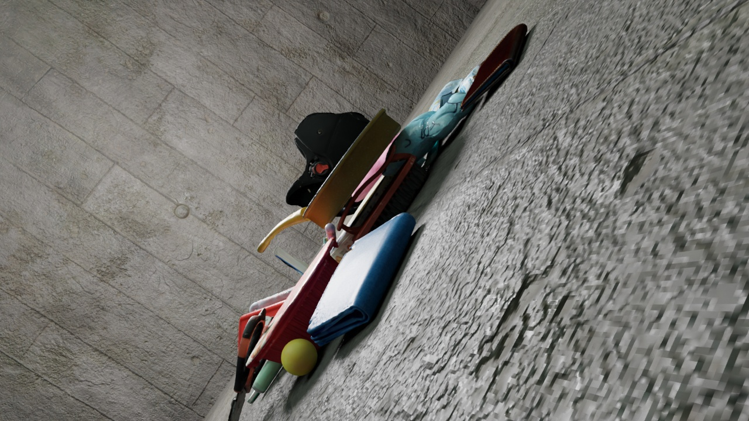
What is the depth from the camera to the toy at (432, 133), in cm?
79.0
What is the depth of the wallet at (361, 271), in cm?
54.8
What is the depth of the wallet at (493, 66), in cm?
70.8
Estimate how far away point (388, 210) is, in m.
0.865
